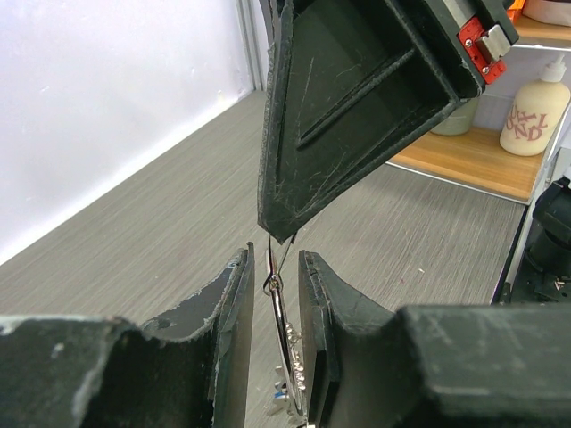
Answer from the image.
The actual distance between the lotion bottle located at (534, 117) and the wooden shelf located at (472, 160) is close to 11.7 cm.
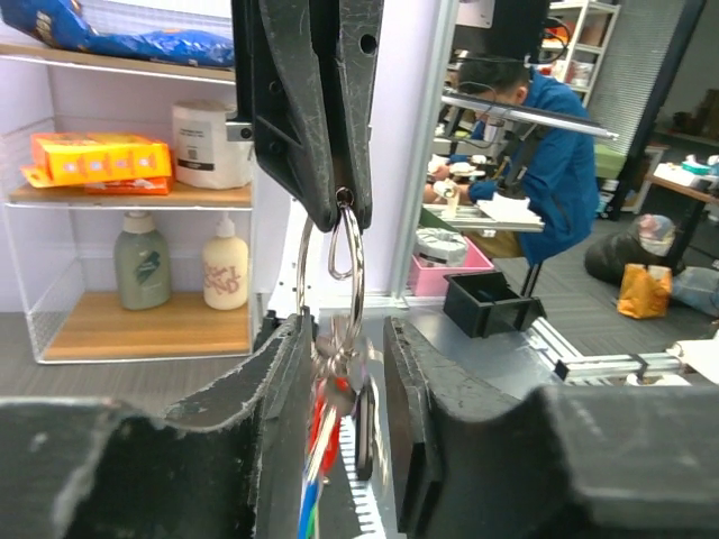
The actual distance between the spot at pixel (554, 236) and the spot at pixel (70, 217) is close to 146.9 cm.
